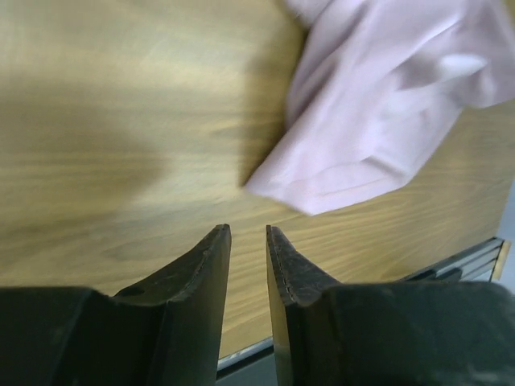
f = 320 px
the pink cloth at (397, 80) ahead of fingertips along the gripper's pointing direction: 0.163 m
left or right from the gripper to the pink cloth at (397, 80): Right
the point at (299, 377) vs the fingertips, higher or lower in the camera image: Lower
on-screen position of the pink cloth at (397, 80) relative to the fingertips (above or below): Above
